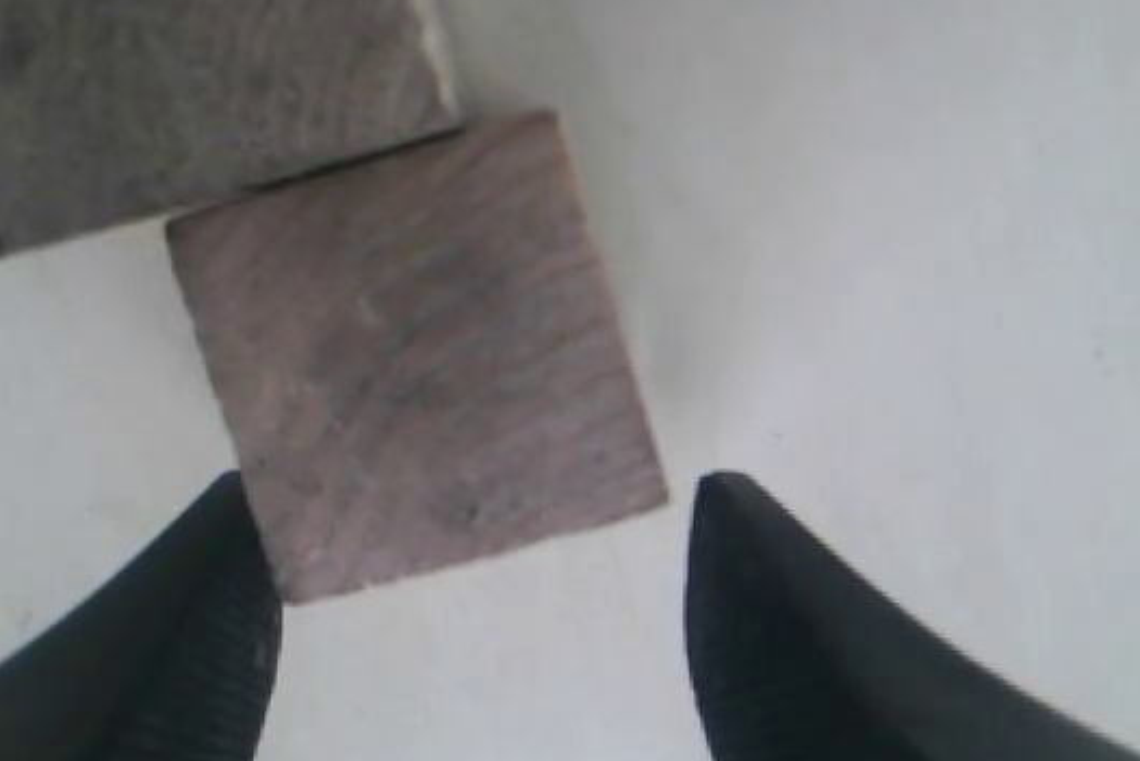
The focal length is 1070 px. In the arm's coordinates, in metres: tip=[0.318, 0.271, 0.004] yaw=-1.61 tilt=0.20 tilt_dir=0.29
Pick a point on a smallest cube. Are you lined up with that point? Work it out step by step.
Smallest cube: pixel (419, 360)
Where the gripper would land: (500, 473)
Error right in the picture ≈ -0.007 m
Error up in the picture ≈ 0.027 m
Picture right, in the arm's axes = (cos(yaw), sin(yaw)) = (cos(-1.61), sin(-1.61)) = (-0.039, -0.999)
Picture up, in the arm's axes = (-sin(yaw), cos(yaw)) = (0.999, -0.039)
Move = error right * picture right + error up * picture up = -0.007 * (-0.039, -0.999) + 0.027 * (0.999, -0.039) = (0.027, 0.006) m
New position = tip + move = (0.318, 0.271) + (0.027, 0.006) = (0.345, 0.277) m
Length of the move = sqrt(0.027^2 + 0.006^2) = 0.028 m
Lined up (within 0.02 m)? 0.028 >= 0.02, so no
